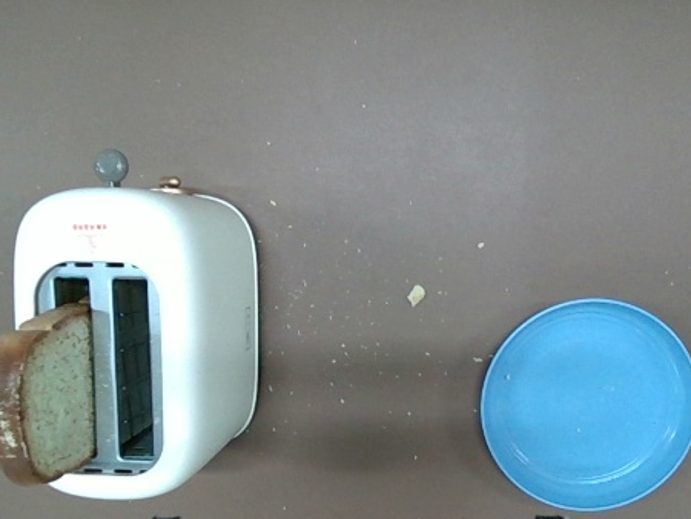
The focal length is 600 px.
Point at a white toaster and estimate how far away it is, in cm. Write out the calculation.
Pixel: (163, 258)
Edge pixels: (135, 189), (135, 498)
Span in pixels = 498 - 189 = 309 px
True span ≈ 21.5 cm
Depth = focal length × true span / span in pixels = 600 × 21.5 / 309 = 41.7 cm
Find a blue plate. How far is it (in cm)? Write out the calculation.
Pixel: (593, 386)
Edge pixels: (591, 300), (591, 510)
Span in pixels = 510 - 300 = 210 px
True span ≈ 19.8 cm
Depth = focal length × true span / span in pixels = 600 × 19.8 / 210 = 56.6 cm
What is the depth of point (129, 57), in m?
0.539
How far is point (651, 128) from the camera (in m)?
0.529
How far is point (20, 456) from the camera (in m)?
0.344
